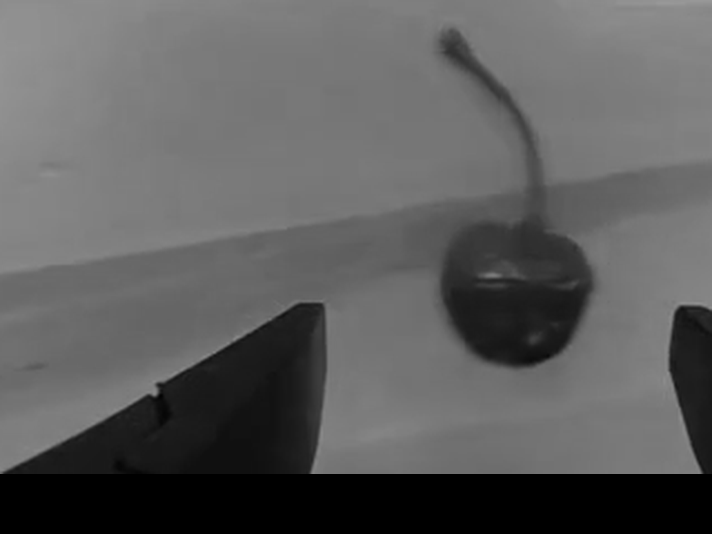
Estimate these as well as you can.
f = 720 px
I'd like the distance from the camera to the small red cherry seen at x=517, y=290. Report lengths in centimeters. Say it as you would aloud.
twelve centimetres
